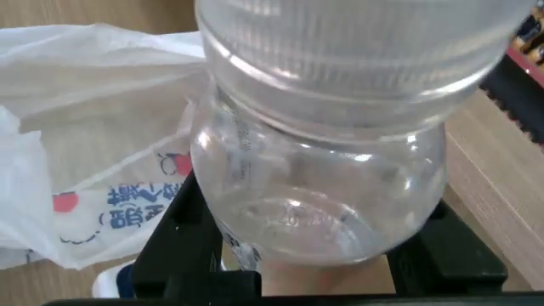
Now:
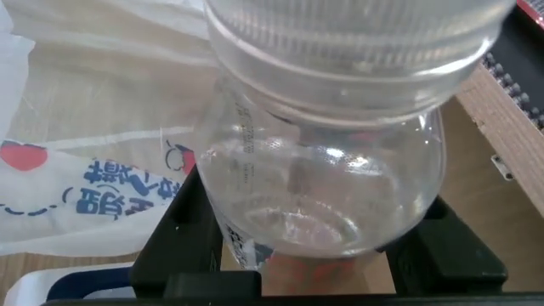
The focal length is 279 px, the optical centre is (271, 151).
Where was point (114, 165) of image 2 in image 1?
[125, 187]
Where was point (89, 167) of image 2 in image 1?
[108, 194]
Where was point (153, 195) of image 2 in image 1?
[160, 199]
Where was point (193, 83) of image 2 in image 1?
[162, 99]
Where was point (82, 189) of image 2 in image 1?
[110, 212]
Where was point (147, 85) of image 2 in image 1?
[127, 114]
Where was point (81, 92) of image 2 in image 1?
[80, 139]
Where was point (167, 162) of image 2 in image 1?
[163, 170]
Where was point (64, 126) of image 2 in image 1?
[79, 170]
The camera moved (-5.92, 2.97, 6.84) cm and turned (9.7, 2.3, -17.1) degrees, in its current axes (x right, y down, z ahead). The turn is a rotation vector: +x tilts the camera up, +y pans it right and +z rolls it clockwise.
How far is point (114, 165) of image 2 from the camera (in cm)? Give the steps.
Match in image 1: (125, 187)
Lens distortion: small
Corrected for the turn = (125, 187) rotated by (-9.7, -2.3, 17.1) degrees = (95, 188)
Shift in y = 188 - 165 = 23 px
Pixels from centre = 188 - 151 = 37 px
Depth = (focal length × move down - pixels from centre × move ahead) / shift = (279 × 2.97 - 37 × 6.84) / 23 = (828.63 - 253.08) / 23 = 575.55 / 23 = 25.0 cm
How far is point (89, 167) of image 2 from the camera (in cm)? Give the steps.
Match in image 1: (108, 194)
Lens distortion: small
Corrected for the turn = (108, 194) rotated by (-9.7, -2.3, 17.1) degrees = (75, 190)
Shift in y = 190 - 167 = 23 px
Pixels from centre = 190 - 151 = 39 px
Depth = (focal length × move down - pixels from centre × move ahead) / shift = (279 × 2.97 - 39 × 6.84) / 23 = (828.63 - 266.76) / 23 = 561.87 / 23 = 24.4 cm
